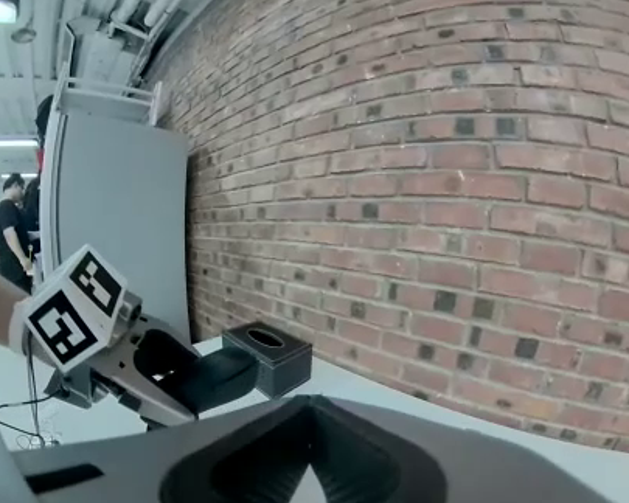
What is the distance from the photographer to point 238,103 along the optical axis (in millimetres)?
809

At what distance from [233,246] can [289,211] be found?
29.4 centimetres

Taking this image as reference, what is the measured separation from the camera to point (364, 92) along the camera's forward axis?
1.723ft

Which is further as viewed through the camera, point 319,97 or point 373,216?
point 319,97

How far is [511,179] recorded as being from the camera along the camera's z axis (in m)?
0.36

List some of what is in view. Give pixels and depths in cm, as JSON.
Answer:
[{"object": "case", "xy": [205, 376], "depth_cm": 20.1}, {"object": "black tissue box", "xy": [267, 354], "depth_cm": 44.3}]

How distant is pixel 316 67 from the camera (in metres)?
0.60

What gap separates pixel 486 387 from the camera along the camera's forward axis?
37.4cm

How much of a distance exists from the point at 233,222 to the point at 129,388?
73.1cm

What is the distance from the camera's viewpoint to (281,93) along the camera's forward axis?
68.0 cm

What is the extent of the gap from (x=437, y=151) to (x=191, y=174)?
102.6 centimetres

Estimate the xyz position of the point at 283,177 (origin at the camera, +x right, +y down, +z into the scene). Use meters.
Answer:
(-0.090, -0.219, 0.686)

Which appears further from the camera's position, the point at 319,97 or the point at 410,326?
the point at 319,97

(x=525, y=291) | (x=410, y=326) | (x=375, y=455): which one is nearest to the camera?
(x=375, y=455)

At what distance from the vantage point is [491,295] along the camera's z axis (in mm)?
385

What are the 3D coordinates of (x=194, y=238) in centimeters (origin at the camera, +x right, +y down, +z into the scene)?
(-55.2, -7.1, 102.4)

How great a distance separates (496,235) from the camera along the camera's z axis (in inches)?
15.01

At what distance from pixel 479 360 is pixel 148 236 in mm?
1116
